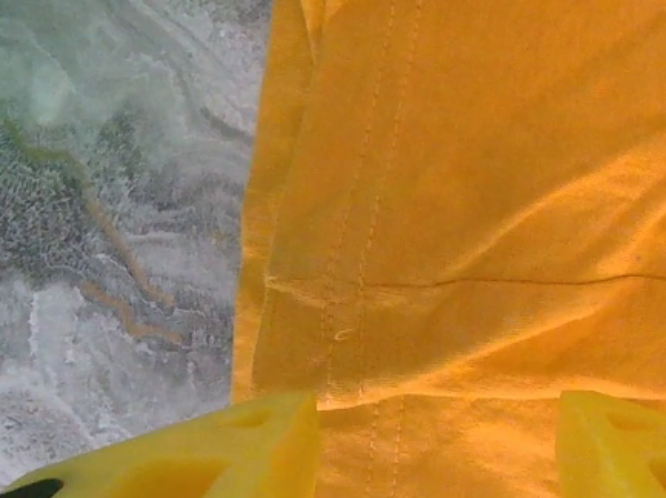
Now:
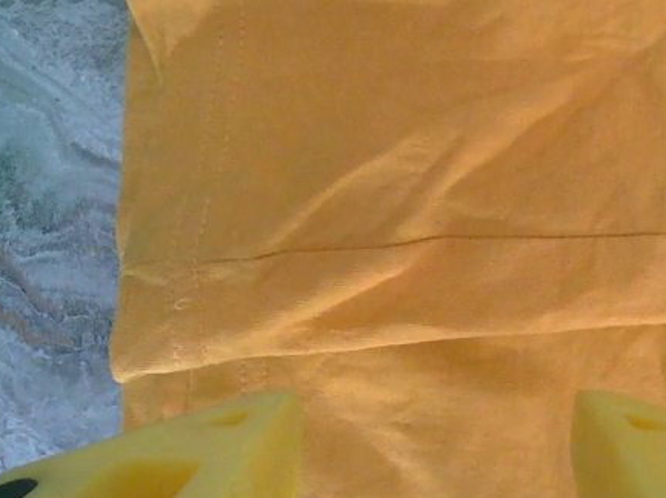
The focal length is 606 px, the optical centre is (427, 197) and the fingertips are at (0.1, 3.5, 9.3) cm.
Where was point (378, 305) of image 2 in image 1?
[558, 350]
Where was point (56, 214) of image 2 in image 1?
[175, 190]
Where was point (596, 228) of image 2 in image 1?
out of view
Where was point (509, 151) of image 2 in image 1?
out of view
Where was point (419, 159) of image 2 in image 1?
[633, 181]
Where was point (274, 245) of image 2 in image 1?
[455, 271]
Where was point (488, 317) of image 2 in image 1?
out of view
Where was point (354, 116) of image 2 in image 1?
[552, 119]
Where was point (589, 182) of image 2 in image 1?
out of view
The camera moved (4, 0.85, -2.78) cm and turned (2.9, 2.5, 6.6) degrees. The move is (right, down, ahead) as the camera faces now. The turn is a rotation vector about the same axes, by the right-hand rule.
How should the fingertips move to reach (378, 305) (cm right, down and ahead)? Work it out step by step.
Match in image 1: (558, 350)
Lens distortion: small
Without the rotation = (558, 350) rotated by (-2.9, -2.5, -6.6) degrees = (551, 367)
Disparity in x = 551 − 378 = 173 px
Pixels from centre = 551 − 427 = 124 px
Depth = (focal length × move right − pixels from centre × move ahead) / disparity = (606 × 4 − 124 × (-2.78)) / 173 = (2424 − (-344.72)) / 173 = 2768.72 / 173 = 16.0 cm
Right of the camera = (x − centre x) × depth / focal length = (378 − 427) × 16.0 / 606 = -1.3 cm
Down from the camera = (y − centre y) × depth / focal length = (305 − 197) × 16.0 / 606 = 2.9 cm
From the fingertips = (right, down, depth) − fingertips = (-1.3, 2.9, 16.0) − (0.1, 3.5, 9.3) = (-1.4, -0.6, 6.7) cm
Between the fingers? no
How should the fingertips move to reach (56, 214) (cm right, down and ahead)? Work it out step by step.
Match in image 1: (175, 190)
Lens distortion: small
Without the rotation = (175, 190) rotated by (-2.9, -2.5, -6.6) degrees = (146, 252)
Disparity in x = 146 − 56 = 90 px
Pixels from centre = 146 − 427 = -281 px
Depth = (focal length × move right − pixels from centre × move ahead) / disparity = (606 × 4 − (-281) × (-2.78)) / 90 = (2424 − 781.18) / 90 = 1642.82 / 90 = 18.3 cm
Right of the camera ≈ -11.4 cm
Down from the camera ≈ 0.5 cm
From the fingertips = (right, down, depth) − fingertips = (-11.4, 0.5, 18.3) − (0.1, 3.5, 9.3) = (-11.5, -3.0, 9.0) cm
Between the fingers? no
